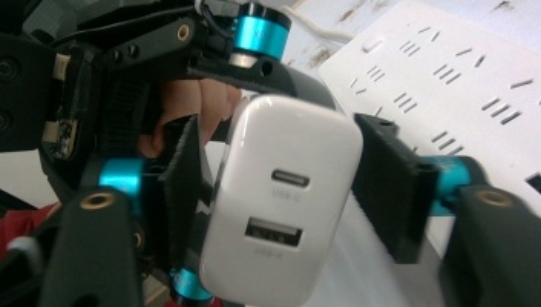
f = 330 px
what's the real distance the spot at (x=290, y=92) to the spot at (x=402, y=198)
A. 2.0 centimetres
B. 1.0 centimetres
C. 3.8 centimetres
C.
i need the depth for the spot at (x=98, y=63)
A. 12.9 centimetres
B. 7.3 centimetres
A.
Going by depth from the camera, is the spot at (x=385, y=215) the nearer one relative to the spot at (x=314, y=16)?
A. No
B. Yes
B.
